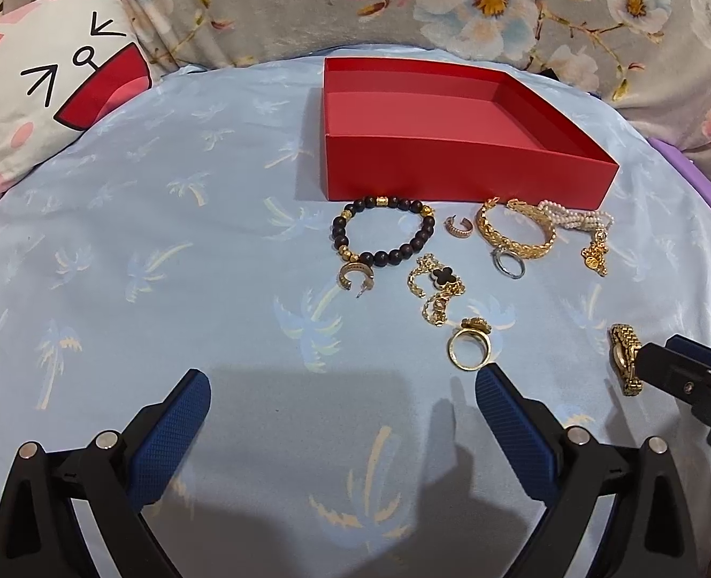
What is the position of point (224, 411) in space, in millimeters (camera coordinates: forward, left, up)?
(123, 54, -52)

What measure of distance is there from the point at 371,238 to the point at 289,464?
5.20 inches

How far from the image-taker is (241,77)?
37.7cm

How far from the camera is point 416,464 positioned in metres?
0.114

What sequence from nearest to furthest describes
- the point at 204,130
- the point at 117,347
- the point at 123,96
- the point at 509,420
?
the point at 509,420 → the point at 117,347 → the point at 204,130 → the point at 123,96

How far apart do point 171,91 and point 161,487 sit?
1.641 ft

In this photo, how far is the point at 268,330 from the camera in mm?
150

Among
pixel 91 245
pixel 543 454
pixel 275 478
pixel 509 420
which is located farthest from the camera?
pixel 91 245

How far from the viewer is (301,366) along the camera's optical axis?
13.9 cm

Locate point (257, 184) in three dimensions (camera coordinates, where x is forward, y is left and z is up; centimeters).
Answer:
(22.8, 7.3, 7.7)

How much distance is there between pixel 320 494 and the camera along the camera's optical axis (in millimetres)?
105

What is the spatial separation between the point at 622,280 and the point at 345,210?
20.7cm

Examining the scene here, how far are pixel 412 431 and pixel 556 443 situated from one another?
66 mm

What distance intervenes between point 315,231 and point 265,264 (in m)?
0.039

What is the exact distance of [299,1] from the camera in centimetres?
37.2

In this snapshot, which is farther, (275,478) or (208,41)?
(208,41)

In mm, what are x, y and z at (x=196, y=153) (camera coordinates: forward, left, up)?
(263, 149, 126)

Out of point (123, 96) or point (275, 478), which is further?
point (123, 96)

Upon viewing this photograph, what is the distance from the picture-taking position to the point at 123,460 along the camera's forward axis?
5.8 centimetres

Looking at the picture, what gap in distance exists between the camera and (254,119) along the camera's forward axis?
0.308 metres

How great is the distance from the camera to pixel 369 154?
190 mm

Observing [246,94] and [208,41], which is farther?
[208,41]
